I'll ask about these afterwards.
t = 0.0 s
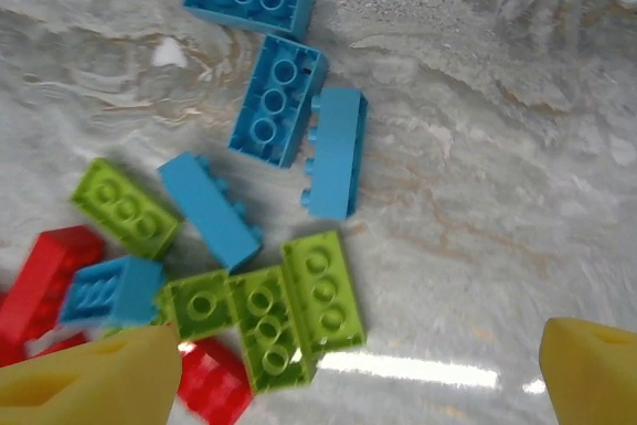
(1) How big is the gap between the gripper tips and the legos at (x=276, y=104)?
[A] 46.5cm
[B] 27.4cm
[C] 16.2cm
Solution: C
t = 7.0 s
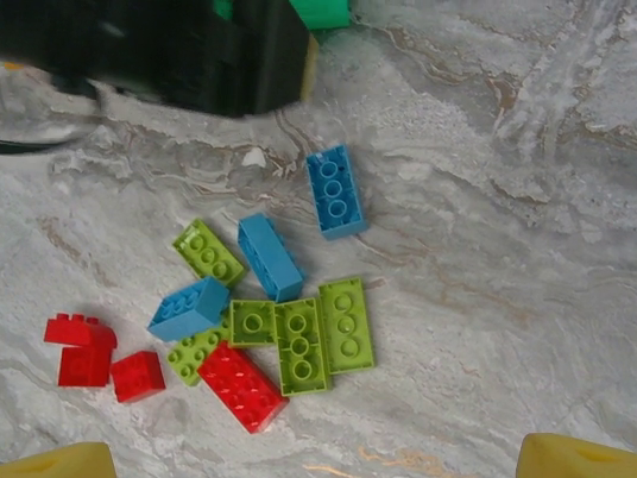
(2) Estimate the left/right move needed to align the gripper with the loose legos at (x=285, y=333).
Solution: left by 1.8cm
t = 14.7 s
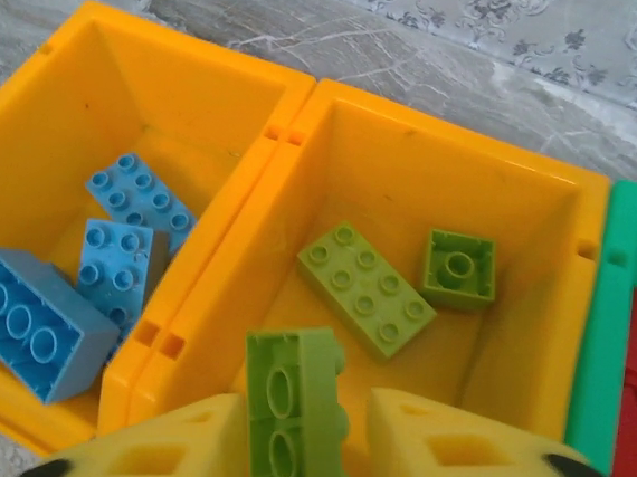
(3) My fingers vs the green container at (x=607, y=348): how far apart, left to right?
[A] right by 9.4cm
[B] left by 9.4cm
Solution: A
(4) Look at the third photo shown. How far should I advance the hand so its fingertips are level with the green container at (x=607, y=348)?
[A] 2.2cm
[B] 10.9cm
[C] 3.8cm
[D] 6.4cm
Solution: C
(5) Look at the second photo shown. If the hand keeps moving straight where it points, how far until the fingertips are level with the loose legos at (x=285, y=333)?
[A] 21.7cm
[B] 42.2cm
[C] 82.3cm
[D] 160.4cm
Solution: A
